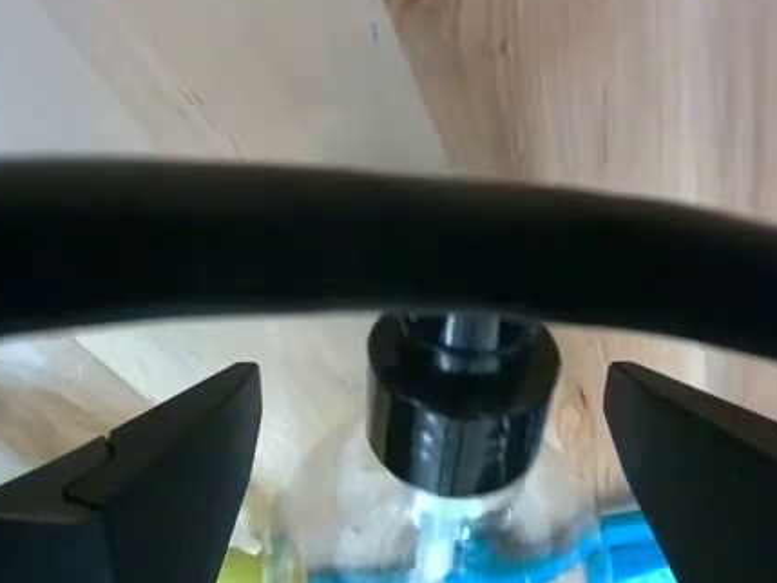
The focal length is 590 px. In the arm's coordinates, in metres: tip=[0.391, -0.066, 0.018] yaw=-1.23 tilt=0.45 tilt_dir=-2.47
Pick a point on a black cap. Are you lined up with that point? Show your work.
Black cap: at (455, 419)
Spot straight below the gripper: (438, 394)
Gap right in the image ≈ -0.002 m
Gap up in the image ≈ 0.016 m, after correcting for the viewing angle (in raw pixels, the point is below the landing spot)
Image right, in the arm's axes = (cos(yaw), sin(yaw)) = (cos(-1.23), sin(-1.23)) = (0.334, -0.942)
Image up, in the arm's axes = (-sin(yaw), cos(yaw)) = (0.942, 0.334)
Move = gap right * image right + gap up * image up = -0.002 * (0.334, -0.942) + 0.016 * (0.942, 0.334) = (0.014, 0.007) m
Target = tip + move = (0.391, -0.066) + (0.014, 0.007) = (0.405, -0.059) m
Length of the move = sqrt(0.014^2 + 0.007^2) = 0.016 m
Lined up (within 0.02 m)? 0.016 < 0.02, so yes
